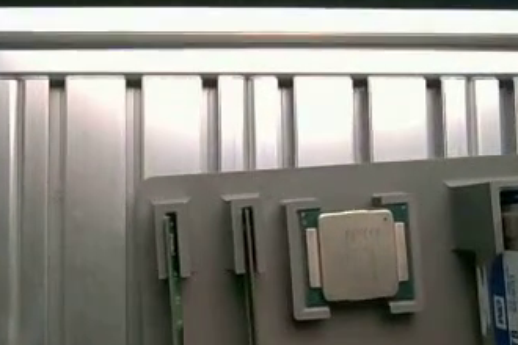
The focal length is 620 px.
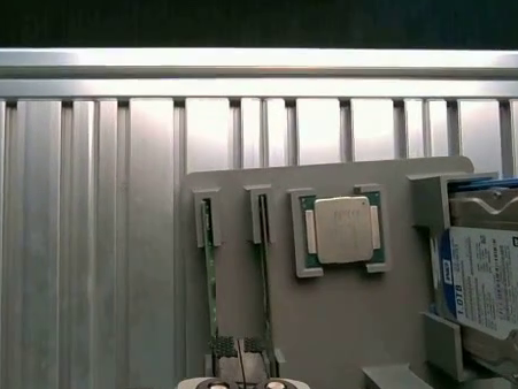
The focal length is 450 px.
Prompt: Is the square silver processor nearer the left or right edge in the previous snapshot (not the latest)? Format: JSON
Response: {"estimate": "right"}

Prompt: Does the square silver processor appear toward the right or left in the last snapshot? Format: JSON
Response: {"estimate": "right"}

